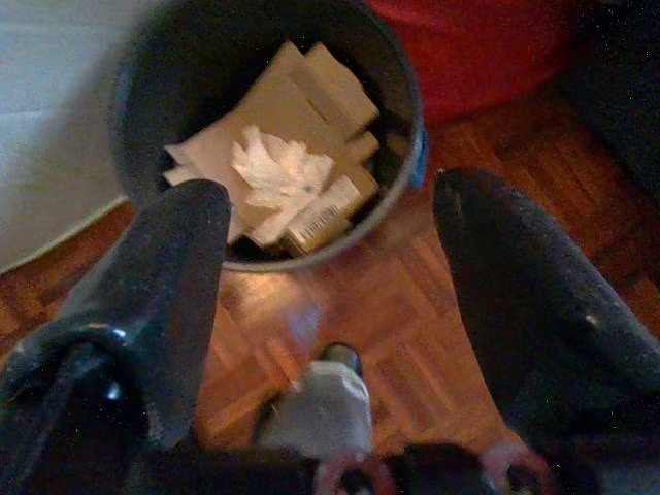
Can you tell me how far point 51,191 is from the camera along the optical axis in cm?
49.4

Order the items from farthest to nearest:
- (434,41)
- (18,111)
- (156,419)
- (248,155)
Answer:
(248,155) > (434,41) > (18,111) > (156,419)

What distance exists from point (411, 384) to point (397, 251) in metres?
0.203

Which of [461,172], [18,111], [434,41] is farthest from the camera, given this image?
[434,41]

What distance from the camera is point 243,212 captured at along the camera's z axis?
0.500 metres

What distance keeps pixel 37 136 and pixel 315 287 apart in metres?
0.395

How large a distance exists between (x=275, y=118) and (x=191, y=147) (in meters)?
0.106

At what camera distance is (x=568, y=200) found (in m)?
0.656

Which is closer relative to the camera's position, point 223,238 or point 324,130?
point 223,238

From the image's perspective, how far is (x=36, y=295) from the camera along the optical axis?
628mm

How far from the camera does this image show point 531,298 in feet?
0.205

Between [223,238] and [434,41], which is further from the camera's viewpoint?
[434,41]

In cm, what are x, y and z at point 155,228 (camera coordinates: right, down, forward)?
(-2.9, -0.3, 6.9)

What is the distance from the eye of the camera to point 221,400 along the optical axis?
0.619 m

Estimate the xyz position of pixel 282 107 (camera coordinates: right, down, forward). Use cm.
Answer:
(-5.4, -16.2, 48.7)

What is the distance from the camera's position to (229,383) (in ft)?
2.042

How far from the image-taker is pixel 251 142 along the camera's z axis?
0.502 meters

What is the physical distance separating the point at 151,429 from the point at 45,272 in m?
0.699

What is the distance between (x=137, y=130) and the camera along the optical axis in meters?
0.408

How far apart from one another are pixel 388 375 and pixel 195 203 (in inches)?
23.37

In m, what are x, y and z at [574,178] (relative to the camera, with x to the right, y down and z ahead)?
(0.400, -0.106, 0.659)

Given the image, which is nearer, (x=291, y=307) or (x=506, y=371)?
(x=506, y=371)
